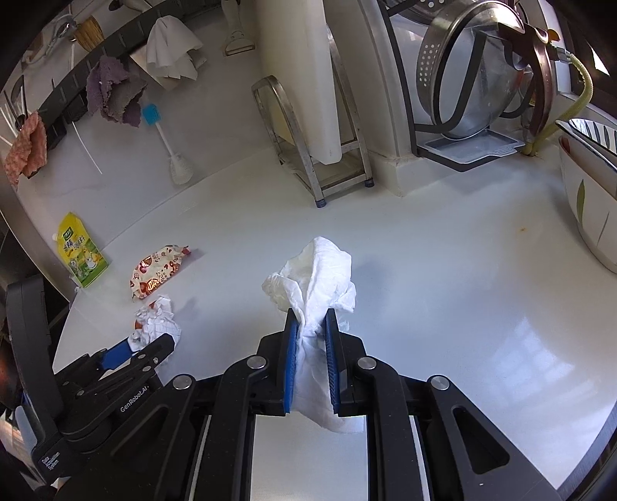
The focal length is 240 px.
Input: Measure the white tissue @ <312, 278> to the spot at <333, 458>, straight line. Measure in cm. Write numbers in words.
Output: eleven centimetres
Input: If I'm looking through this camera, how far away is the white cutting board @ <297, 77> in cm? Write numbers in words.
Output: seventeen centimetres
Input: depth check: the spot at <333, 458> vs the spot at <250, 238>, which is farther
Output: the spot at <250, 238>
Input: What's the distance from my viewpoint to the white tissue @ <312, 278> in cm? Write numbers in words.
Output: twelve centimetres
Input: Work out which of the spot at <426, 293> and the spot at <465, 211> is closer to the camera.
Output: the spot at <426, 293>
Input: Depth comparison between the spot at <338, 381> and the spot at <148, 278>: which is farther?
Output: the spot at <148, 278>
